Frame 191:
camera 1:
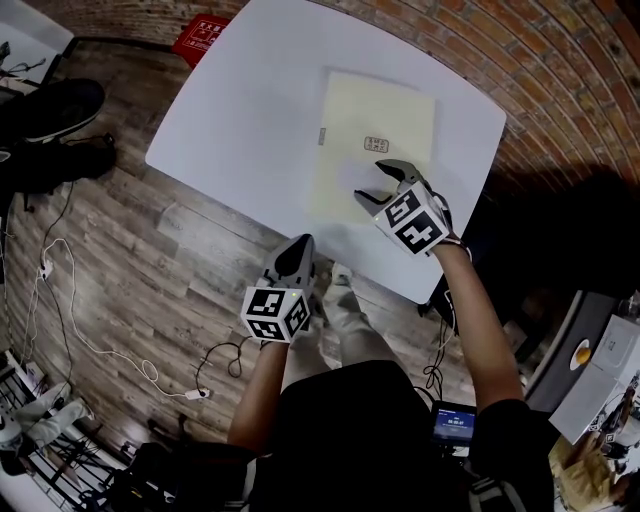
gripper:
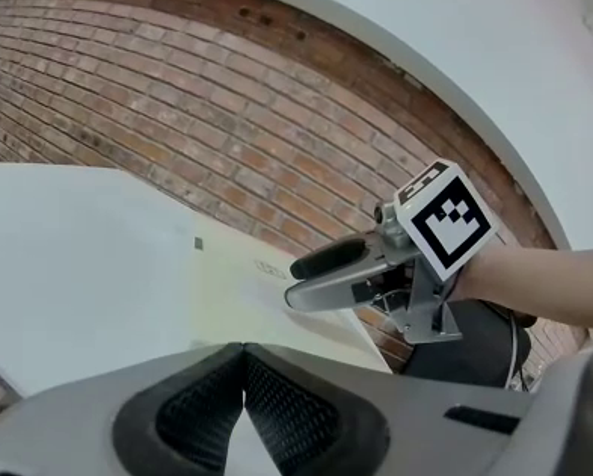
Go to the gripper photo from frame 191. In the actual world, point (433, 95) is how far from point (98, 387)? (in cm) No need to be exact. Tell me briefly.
Approximately 94 centimetres.
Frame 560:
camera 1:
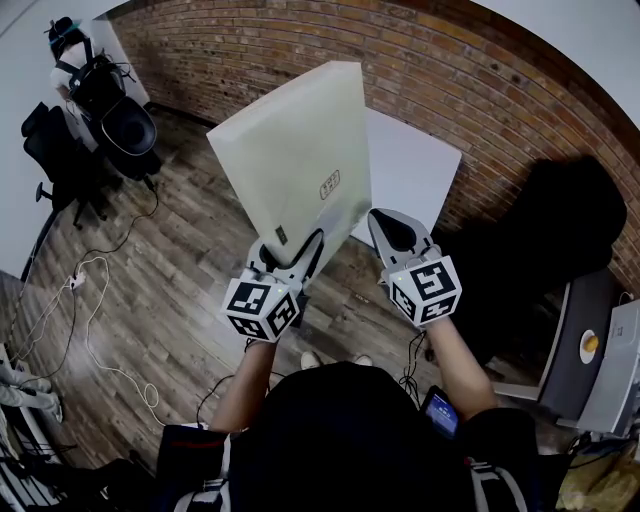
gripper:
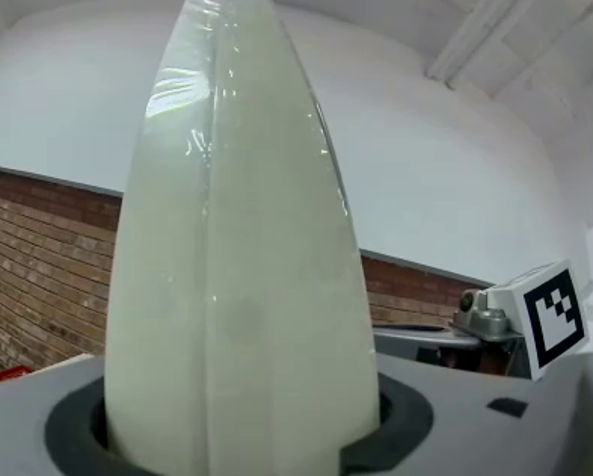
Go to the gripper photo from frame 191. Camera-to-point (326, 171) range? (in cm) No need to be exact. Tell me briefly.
Around 65 centimetres.
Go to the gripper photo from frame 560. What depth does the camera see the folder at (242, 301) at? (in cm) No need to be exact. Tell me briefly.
Depth: 7 centimetres.
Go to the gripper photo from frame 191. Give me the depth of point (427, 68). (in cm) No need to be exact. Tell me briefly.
Maybe 52 centimetres.
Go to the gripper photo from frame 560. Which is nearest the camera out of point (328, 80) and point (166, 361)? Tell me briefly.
Point (166, 361) is closer to the camera.
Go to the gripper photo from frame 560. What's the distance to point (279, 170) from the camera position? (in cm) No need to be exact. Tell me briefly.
Roughly 8 centimetres from the viewpoint.
